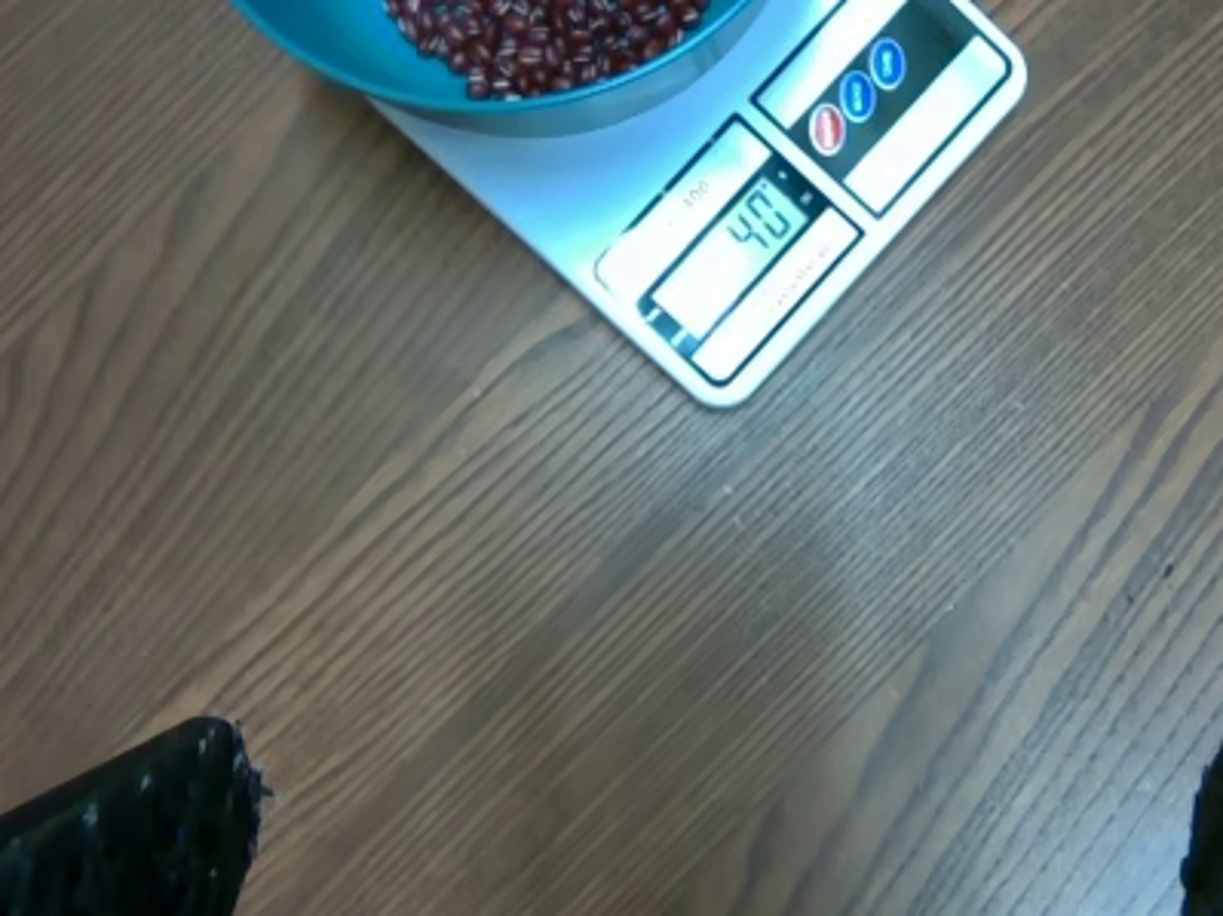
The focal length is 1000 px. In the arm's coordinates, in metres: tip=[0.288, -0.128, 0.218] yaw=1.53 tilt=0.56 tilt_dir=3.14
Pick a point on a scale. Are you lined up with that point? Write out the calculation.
Scale: at (712, 212)
Going straight down, the gripper lands at: (754, 605)
Gap right in the image ~ -0.013 m
Gap up in the image ~ 0.123 m
Image right, in the arm's axes = (cos(yaw), sin(yaw)) = (cos(1.53), sin(1.53)) = (0.041, 0.999)
Image up, in the arm's axes = (-sin(yaw), cos(yaw)) = (-0.999, 0.041)
Move = gap right * image right + gap up * image up = -0.013 * (0.041, 0.999) + 0.123 * (-0.999, 0.041) = (-0.123, -0.008) m
Goal = tip + move = (0.288, -0.128) + (-0.123, -0.008) = (0.165, -0.136) m
Distance to move = sqrt((-0.123)**2 + (-0.008)**2) = 0.123 m
Lined up (within 0.02 m)? 0.123 >= 0.02, so no
